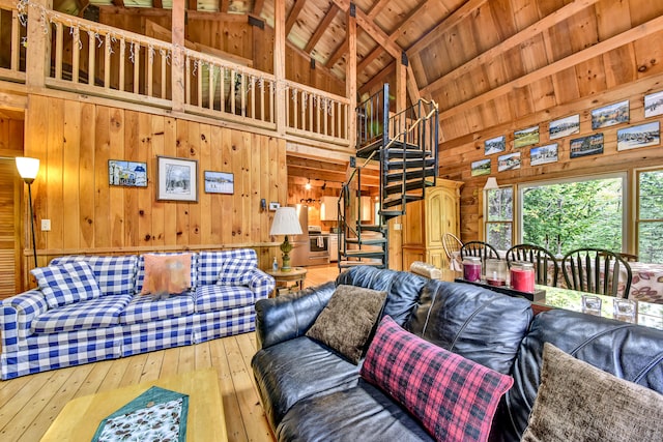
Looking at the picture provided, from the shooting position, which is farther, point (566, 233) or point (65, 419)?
point (566, 233)

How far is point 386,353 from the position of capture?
1194mm

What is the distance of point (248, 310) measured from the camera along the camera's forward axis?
2.85 metres

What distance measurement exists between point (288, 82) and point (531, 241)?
465 cm

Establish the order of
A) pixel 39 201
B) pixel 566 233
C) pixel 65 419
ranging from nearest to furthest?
pixel 65 419, pixel 39 201, pixel 566 233

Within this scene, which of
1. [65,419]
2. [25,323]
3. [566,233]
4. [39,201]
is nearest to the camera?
[65,419]

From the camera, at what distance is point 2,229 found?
11.3 ft

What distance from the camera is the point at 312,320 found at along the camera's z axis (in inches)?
72.3

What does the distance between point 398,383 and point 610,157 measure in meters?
4.34

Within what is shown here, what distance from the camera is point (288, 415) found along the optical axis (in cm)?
110

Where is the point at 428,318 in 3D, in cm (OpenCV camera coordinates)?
(50, 50, 134)

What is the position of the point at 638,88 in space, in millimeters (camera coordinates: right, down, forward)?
(3733, -1612, 3182)

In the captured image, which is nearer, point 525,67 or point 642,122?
point 642,122

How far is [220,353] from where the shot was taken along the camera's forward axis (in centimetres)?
241

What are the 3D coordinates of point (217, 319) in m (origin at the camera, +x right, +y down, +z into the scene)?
(-1.17, 1.01, 2.69)

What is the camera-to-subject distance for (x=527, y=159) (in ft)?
13.8

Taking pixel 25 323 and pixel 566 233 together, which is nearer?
pixel 25 323

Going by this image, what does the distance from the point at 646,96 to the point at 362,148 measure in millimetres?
3559

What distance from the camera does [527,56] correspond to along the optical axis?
152 inches

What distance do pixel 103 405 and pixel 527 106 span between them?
5.74 meters

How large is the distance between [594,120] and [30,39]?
22.2ft

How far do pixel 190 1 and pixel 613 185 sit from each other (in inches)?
292

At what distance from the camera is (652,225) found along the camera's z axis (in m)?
3.08
